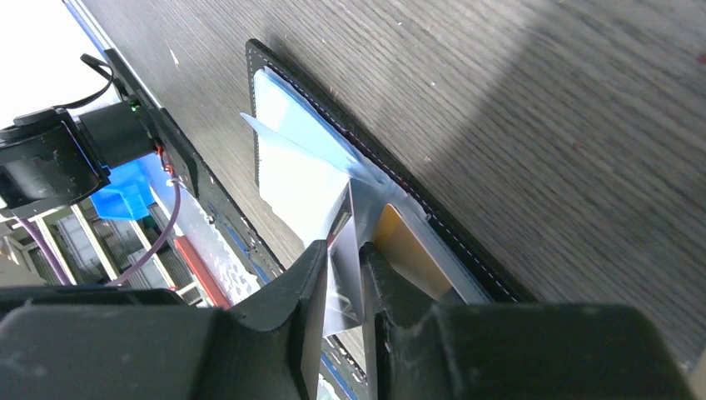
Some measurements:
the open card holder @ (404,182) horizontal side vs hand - right
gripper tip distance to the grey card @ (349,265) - 12 mm
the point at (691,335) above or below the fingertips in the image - below
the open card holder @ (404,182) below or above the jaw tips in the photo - above
